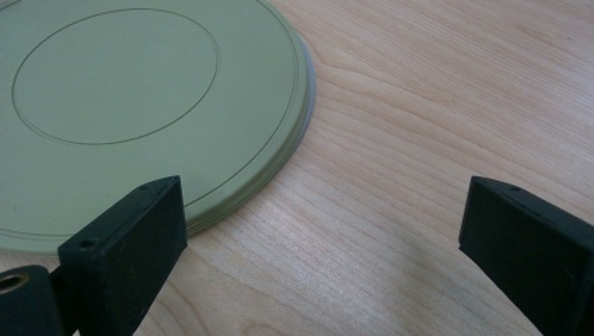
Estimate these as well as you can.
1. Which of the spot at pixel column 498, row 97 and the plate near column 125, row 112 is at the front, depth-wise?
plate near column 125, row 112
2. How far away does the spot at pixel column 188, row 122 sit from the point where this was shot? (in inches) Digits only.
5.0
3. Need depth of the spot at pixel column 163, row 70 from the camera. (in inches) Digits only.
5.1
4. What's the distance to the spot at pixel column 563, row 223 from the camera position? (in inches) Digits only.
2.5
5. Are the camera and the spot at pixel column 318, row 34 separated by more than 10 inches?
no
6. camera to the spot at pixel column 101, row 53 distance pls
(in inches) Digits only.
5.2
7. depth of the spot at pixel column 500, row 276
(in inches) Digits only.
3.0
